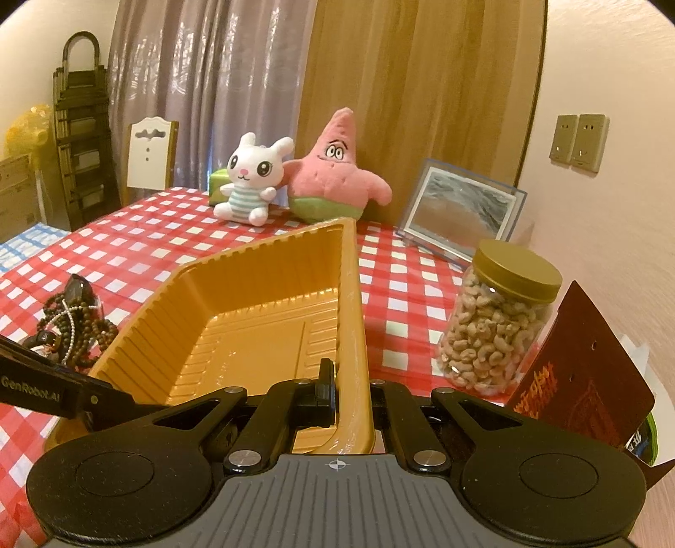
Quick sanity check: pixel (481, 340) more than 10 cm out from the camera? yes
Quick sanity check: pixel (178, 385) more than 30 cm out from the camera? no
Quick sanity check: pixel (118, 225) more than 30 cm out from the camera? yes
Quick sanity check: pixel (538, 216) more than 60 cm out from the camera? no
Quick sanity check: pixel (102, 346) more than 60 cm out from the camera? no
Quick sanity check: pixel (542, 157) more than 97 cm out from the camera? no
